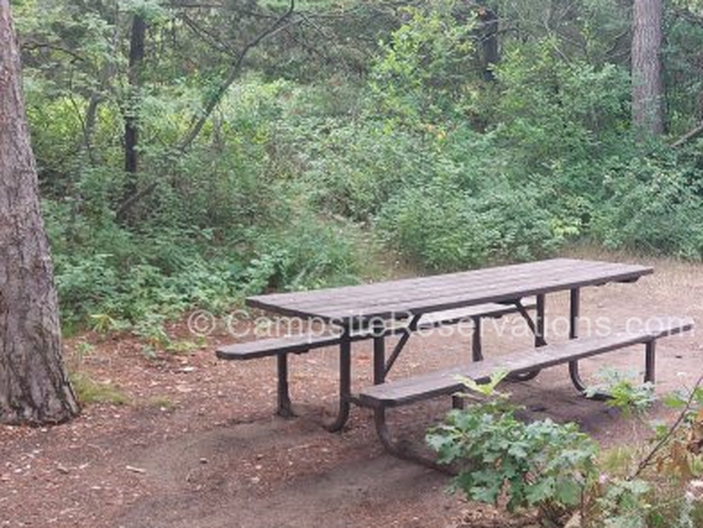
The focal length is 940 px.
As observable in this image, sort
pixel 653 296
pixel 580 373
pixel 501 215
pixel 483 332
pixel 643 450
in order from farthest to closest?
pixel 501 215 > pixel 653 296 > pixel 483 332 > pixel 580 373 > pixel 643 450

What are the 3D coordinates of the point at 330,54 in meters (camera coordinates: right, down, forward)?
(-0.20, -2.06, 9.56)

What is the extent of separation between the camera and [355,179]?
11.5 m

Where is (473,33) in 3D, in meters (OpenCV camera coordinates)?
(2.18, -4.08, 16.96)

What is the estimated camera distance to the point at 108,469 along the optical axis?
15.8 ft

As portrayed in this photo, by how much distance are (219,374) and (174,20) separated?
3.77 metres

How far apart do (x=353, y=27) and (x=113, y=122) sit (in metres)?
2.71

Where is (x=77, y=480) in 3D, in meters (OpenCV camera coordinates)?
(-1.34, 1.07, 4.66)

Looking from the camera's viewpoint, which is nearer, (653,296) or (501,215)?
(653,296)

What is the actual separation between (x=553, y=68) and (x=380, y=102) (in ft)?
10.3

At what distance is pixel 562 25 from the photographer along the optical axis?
15019mm

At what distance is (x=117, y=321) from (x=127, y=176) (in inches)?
82.8

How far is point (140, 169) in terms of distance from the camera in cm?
920

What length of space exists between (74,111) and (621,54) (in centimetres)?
892

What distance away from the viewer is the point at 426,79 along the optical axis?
15382mm

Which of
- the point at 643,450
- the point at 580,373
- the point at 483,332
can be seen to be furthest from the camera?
the point at 483,332

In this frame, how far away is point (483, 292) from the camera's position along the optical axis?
5334 millimetres

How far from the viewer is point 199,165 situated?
923 cm

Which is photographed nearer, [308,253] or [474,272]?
[474,272]

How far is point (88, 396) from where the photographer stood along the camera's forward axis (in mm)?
5826

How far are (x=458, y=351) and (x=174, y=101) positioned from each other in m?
3.55

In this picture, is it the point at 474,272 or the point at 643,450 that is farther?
the point at 474,272

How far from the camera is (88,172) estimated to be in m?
8.79
